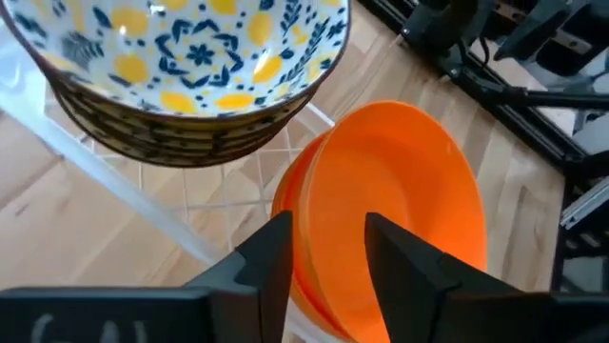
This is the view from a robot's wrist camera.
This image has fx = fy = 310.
the surface at (542,22) depth (from camera) - 0.28 meters
the surface at (447,112) vs the surface at (393,319) closest - the surface at (393,319)
the surface at (152,21) camera depth - 0.14 meters
the surface at (422,247) depth from viewpoint - 0.08 meters
